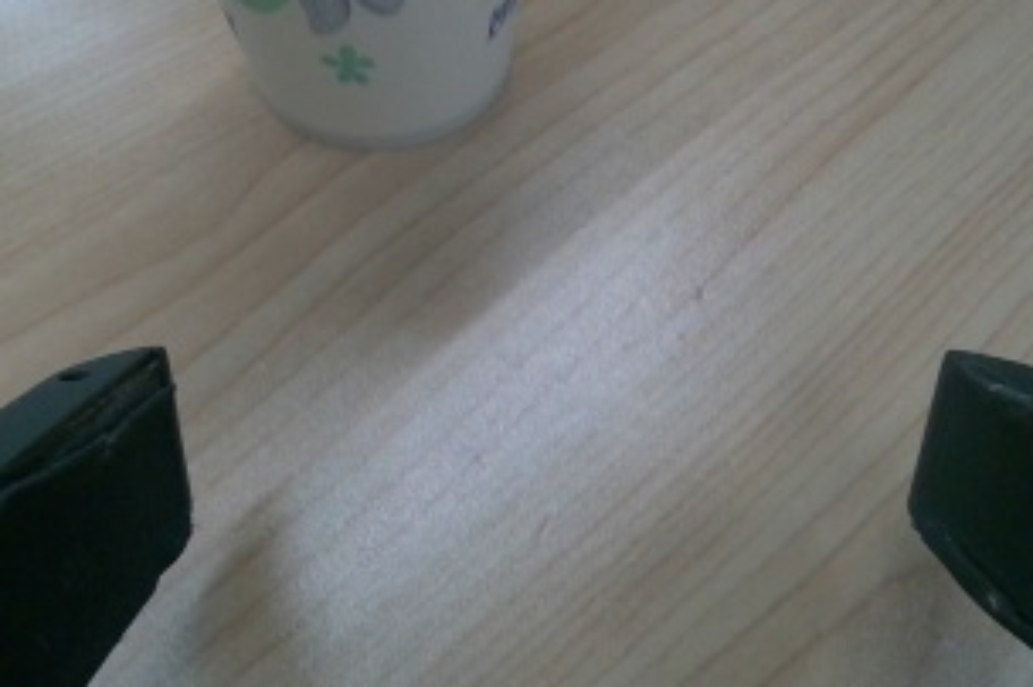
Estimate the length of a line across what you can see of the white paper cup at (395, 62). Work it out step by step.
True span ≈ 4.7 cm
Endpoints: (249, 62), (508, 62)
Apparent span = 508 − 249 = 259 px
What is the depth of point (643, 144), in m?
0.14
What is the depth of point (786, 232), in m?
0.14
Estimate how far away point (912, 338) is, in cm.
12.5
